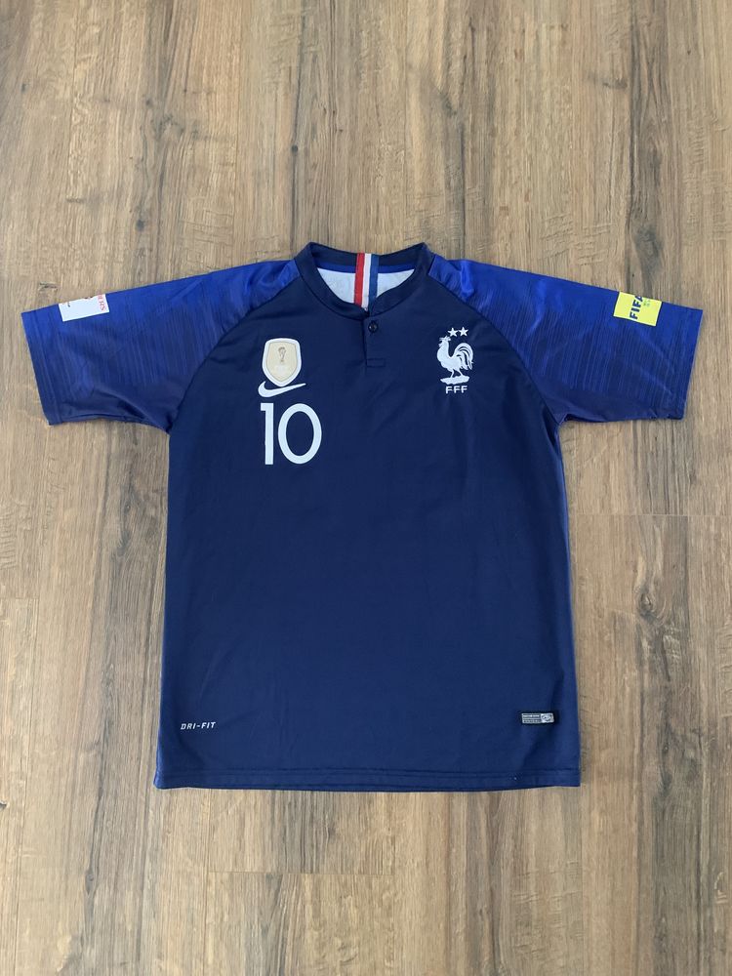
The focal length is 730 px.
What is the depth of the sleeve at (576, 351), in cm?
97.9
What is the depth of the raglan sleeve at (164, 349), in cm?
96.9
